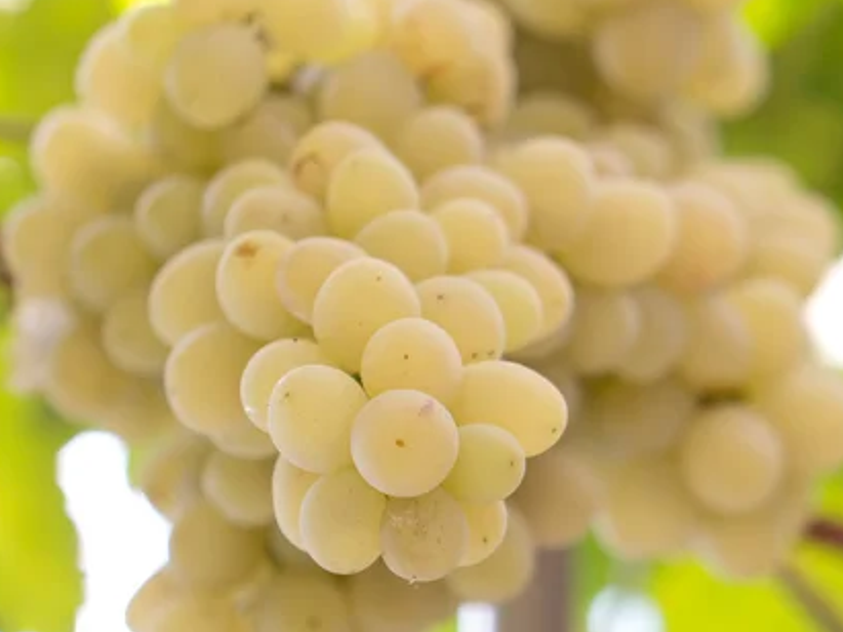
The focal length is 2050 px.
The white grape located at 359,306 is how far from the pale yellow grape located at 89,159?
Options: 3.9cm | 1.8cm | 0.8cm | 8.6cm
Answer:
8.6cm
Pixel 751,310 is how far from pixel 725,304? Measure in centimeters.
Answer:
0.5cm.
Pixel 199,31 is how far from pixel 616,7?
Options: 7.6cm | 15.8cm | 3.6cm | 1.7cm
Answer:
7.6cm
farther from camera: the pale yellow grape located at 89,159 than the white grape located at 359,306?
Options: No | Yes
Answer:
Yes
